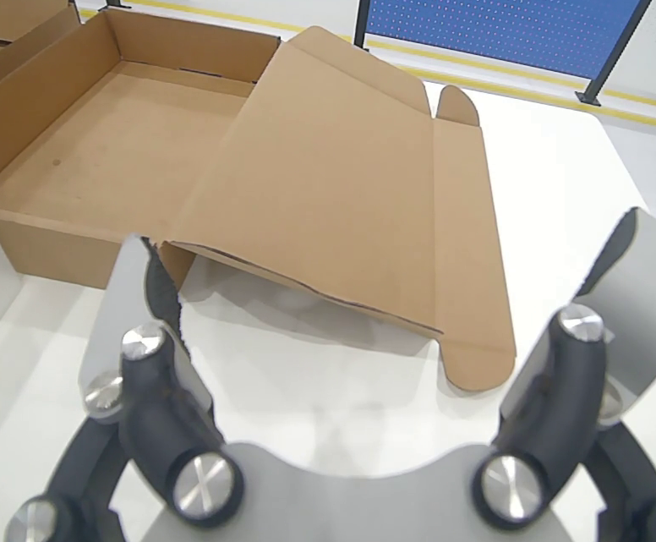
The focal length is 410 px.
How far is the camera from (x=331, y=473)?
0.856 feet

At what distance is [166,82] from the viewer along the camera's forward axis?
478 millimetres

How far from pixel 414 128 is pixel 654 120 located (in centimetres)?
252.5

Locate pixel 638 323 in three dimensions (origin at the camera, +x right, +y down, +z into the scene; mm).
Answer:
(64, 11, 78)

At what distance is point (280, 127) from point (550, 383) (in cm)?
33.3

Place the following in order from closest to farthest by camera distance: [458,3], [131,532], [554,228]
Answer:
1. [131,532]
2. [554,228]
3. [458,3]

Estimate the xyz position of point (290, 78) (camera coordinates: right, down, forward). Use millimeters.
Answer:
(-40, -201, 406)

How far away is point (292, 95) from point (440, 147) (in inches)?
7.08

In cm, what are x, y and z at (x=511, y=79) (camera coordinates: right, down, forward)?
(111.2, -115.3, 223.1)

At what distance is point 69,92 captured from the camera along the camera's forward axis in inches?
16.88

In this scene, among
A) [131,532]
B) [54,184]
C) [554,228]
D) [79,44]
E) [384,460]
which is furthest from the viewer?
[79,44]

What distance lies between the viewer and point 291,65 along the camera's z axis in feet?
1.369

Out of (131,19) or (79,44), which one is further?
(131,19)

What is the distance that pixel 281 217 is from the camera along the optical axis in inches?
11.80

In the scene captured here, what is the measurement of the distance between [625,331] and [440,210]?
1.058ft

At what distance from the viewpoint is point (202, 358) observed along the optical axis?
29.6 centimetres

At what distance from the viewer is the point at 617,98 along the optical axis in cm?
221.2

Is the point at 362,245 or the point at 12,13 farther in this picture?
the point at 12,13

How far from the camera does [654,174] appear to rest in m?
1.751

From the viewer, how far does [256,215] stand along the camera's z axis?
29.4 cm

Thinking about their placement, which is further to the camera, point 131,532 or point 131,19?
point 131,19

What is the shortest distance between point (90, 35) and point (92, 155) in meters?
0.162

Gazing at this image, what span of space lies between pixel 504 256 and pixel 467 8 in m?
2.239
